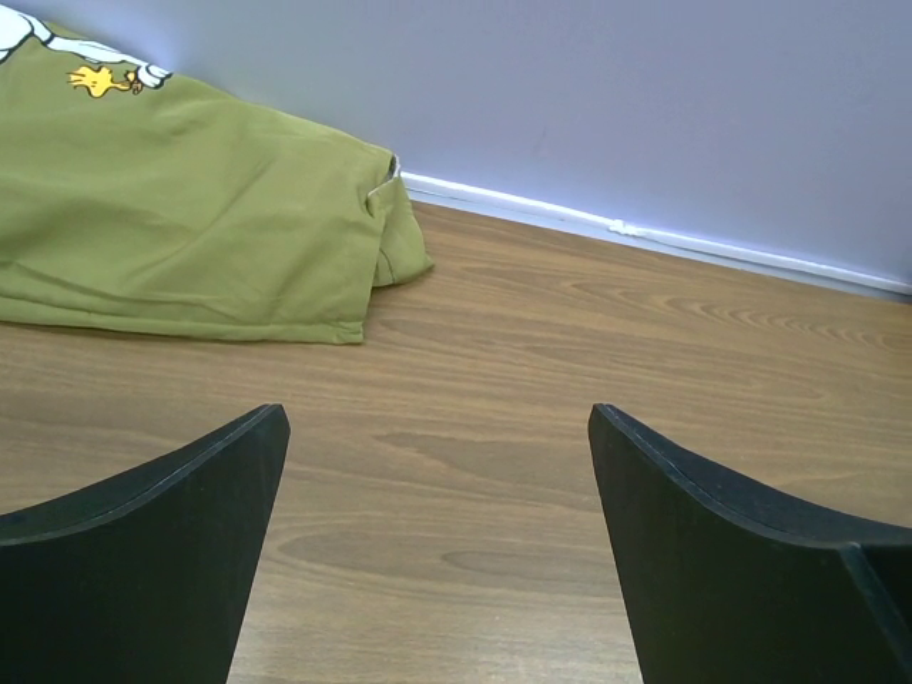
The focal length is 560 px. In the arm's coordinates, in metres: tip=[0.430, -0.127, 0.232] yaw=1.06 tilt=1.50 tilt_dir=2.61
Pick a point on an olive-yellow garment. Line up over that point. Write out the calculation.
Olive-yellow garment: pixel (173, 207)
Spot straight below the gripper: (356, 594)
Error right in the image ≈ -0.152 m
Error up in the image ≈ 0.220 m
Image right, in the arm's axes = (cos(yaw), sin(yaw)) = (cos(1.06), sin(1.06)) = (0.489, 0.872)
Image up, in the arm's axes = (-sin(yaw), cos(yaw)) = (-0.872, 0.489)
Move = error right × image right + error up × image up = -0.152 × (0.489, 0.872) + 0.220 × (-0.872, 0.489) = (-0.266, -0.025) m
Target = tip + move = (0.430, -0.127) + (-0.266, -0.025) = (0.164, -0.152) m
Distance to move = √((-0.266)² + (-0.025)²) = 0.267 m
Already lined up (within 0.02 m)? 0.267 ≥ 0.02, so no
